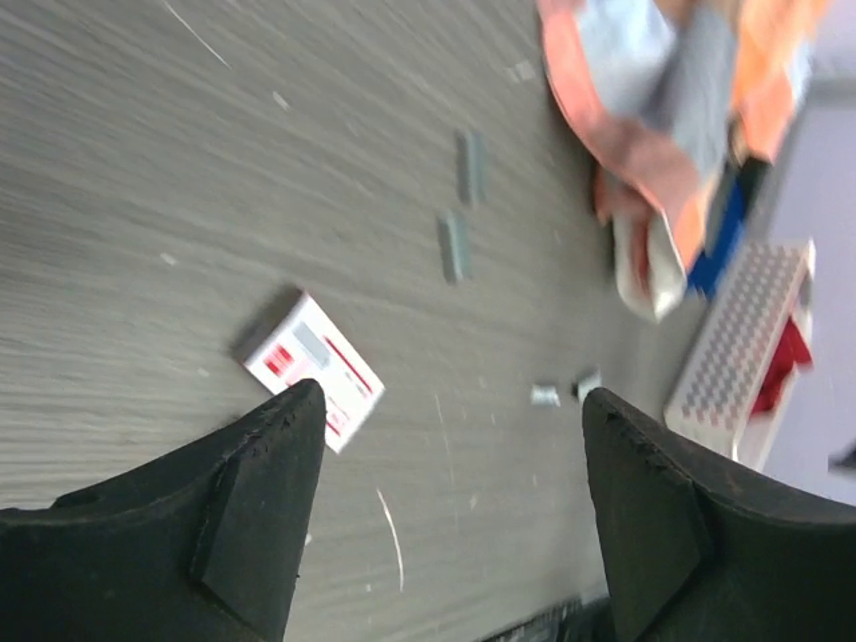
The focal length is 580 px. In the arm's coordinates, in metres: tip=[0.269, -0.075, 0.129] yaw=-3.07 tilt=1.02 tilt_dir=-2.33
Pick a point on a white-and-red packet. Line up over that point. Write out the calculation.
White-and-red packet: at (304, 351)
Going straight down, the gripper lands at: (219, 321)
Offset right in the picture ≈ 0.029 m
Offset up in the picture ≈ -0.017 m
Picture right, in the arm's axes = (cos(yaw), sin(yaw)) = (cos(-3.07), sin(-3.07)) = (-0.997, -0.072)
Picture up, in the arm's axes = (-sin(yaw), cos(yaw)) = (0.072, -0.997)
Move = offset right × picture right + offset up × picture up = 0.029 × (-0.997, -0.072) + (-0.017) × (0.072, -0.997) = (-0.030, 0.015) m
New position = tip + move = (0.269, -0.075) + (-0.030, 0.015) = (0.239, -0.060) m
Length of the move = √((-0.030)² + 0.015²) = 0.034 m
Already lined up (within 0.02 m)? 0.034 ≥ 0.02, so no
